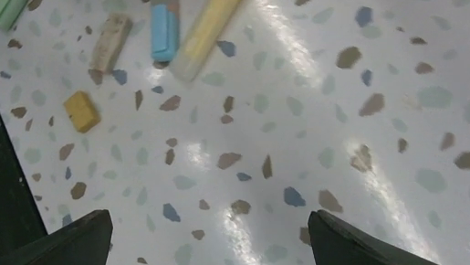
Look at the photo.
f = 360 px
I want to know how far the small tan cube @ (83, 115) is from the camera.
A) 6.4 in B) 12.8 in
B) 12.8 in
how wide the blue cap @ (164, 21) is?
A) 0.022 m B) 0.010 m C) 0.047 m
A) 0.022 m
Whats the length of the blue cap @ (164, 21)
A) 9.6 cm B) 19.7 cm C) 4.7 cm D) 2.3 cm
C) 4.7 cm
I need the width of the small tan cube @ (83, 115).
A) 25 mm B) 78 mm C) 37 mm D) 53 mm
A) 25 mm
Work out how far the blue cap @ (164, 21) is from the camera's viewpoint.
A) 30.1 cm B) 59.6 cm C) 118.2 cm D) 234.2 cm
A) 30.1 cm
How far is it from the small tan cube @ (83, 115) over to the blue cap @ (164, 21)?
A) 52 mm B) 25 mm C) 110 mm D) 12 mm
C) 110 mm
